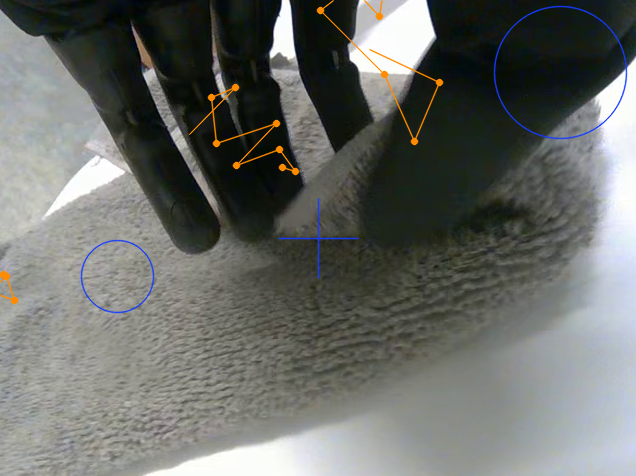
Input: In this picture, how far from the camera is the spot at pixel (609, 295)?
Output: 11.1 cm.
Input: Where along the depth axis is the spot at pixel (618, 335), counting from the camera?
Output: 10.5 cm.
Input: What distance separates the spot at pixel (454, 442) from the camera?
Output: 10.8 cm.
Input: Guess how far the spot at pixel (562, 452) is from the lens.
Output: 9.7 cm.
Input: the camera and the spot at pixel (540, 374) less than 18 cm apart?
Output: Yes.
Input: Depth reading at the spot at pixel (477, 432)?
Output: 10.7 cm.
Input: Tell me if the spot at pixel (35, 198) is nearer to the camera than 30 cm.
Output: No.
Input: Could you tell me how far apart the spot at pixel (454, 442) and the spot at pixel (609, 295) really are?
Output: 5.5 cm.
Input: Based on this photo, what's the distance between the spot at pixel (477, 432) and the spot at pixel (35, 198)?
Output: 91.2 cm.
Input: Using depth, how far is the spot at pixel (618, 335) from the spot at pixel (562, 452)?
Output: 3.2 cm.
